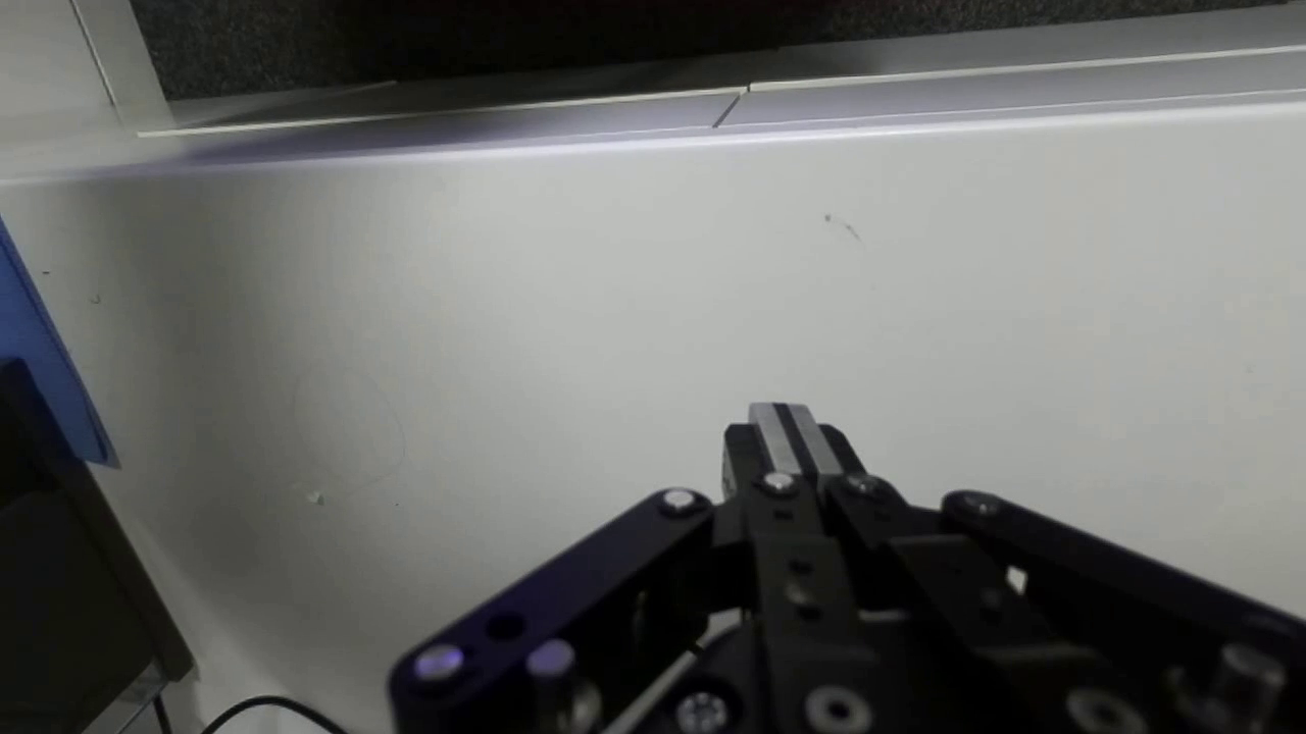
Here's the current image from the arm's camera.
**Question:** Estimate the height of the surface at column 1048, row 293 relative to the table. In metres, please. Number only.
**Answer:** 0.000

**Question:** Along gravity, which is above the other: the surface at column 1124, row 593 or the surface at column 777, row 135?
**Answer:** surface at column 1124, row 593

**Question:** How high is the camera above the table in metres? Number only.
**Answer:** 0.339

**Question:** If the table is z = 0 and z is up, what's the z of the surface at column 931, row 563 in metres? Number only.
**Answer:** 0.258

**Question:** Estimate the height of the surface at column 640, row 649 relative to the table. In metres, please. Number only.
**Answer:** 0.267

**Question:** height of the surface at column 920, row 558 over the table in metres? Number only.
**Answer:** 0.256

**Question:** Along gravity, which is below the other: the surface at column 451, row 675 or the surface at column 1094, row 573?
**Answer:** surface at column 1094, row 573

